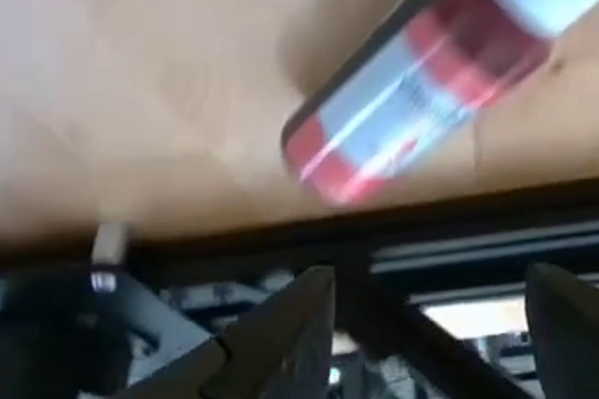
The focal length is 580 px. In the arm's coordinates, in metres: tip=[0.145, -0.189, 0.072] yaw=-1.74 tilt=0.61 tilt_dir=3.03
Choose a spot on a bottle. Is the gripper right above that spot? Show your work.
Bottle: at (459, 43)
Going straight down, the gripper lands at: (418, 97)
Error right in the image ≈ 0.009 m
Error up in the image ≈ 0.015 m
Image right, in the arm's axes = (cos(yaw), sin(yaw)) = (cos(-1.74), sin(-1.74)) = (-0.168, -0.986)
Image up, in the arm's axes = (-sin(yaw), cos(yaw)) = (0.986, -0.168)
Move = error right × image right + error up × image up = 0.009 × (-0.168, -0.986) + 0.015 × (0.986, -0.168) = (0.013, -0.011) m
Target = tip + move = (0.145, -0.189) + (0.013, -0.011) = (0.158, -0.200) m
Distance to move = √(0.013² + (-0.011)²) = 0.017 m
Lined up (within 0.02 m)? 0.017 < 0.02, so yes
